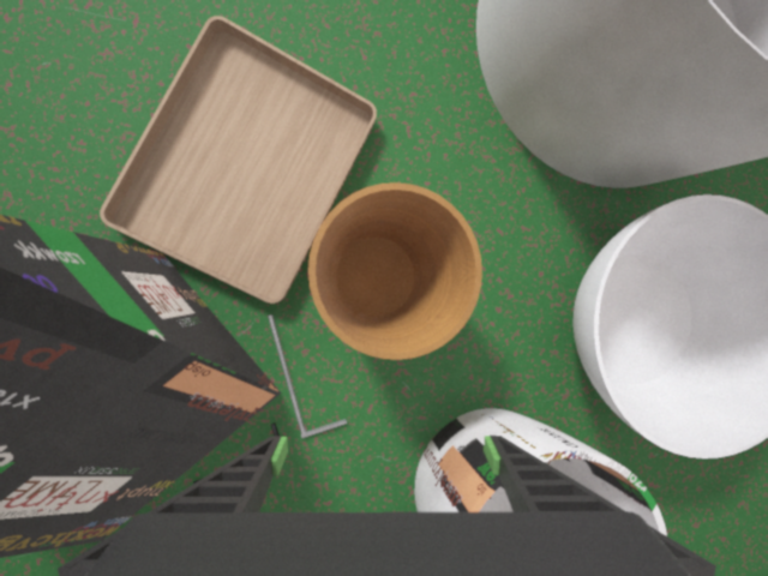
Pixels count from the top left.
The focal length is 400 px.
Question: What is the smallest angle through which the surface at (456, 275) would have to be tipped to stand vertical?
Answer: 9°.

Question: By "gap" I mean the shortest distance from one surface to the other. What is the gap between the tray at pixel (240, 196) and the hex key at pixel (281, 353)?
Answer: 0.3 inches.

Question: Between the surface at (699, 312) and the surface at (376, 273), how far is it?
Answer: 9.2 inches.

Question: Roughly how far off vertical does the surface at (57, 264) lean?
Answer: 0°.

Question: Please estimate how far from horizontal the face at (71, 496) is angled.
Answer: 58°.

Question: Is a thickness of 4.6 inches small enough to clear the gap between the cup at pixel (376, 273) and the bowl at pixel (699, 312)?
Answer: No.

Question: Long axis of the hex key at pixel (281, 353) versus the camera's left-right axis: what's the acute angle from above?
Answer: 75°.

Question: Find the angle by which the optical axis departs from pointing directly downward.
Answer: 9°.

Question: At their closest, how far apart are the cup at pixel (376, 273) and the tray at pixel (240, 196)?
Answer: 0.6 inches.

